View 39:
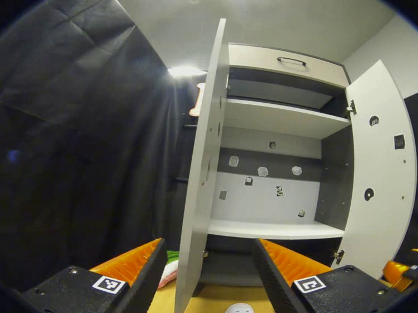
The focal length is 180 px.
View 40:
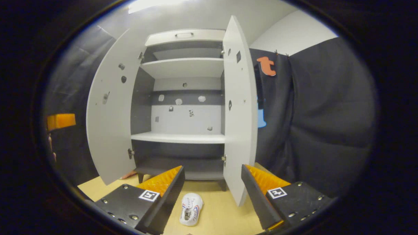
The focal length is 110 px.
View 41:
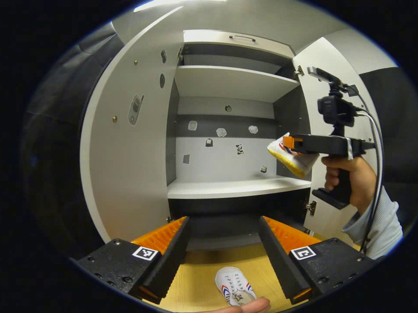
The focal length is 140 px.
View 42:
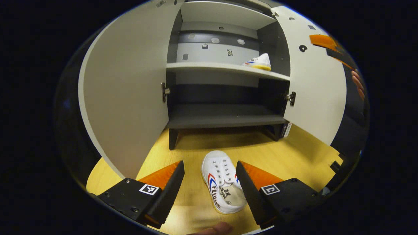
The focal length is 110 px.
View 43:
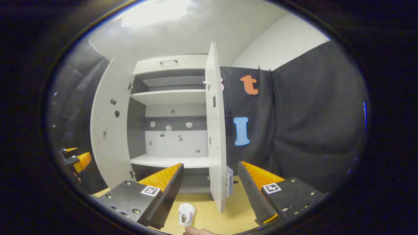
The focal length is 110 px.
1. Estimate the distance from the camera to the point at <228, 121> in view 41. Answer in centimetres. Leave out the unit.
66.8
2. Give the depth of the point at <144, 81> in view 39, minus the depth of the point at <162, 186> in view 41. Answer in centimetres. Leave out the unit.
57.6
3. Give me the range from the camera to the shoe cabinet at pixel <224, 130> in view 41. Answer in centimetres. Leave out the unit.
66.8
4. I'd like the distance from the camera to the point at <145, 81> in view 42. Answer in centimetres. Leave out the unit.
16.2
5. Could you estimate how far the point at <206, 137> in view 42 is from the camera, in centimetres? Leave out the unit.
46.3
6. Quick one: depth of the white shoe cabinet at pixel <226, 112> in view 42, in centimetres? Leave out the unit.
42.0
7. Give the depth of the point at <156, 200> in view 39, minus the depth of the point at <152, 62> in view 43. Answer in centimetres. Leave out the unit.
53.6
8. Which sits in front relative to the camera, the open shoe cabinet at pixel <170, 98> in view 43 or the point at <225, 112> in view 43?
open shoe cabinet at pixel <170, 98> in view 43
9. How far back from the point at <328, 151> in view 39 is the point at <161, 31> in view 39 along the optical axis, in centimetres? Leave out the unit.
13.3
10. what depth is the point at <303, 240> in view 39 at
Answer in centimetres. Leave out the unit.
64.8
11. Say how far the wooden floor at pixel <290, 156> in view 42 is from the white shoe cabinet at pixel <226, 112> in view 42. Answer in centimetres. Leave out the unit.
34.5
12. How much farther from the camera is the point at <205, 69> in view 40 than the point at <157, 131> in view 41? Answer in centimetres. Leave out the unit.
35.9
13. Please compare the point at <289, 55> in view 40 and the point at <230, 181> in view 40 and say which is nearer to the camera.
point at <230, 181> in view 40
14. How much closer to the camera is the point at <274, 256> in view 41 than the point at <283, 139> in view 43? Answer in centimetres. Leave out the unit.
81.9
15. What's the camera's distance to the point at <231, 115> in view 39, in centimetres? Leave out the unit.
68.8
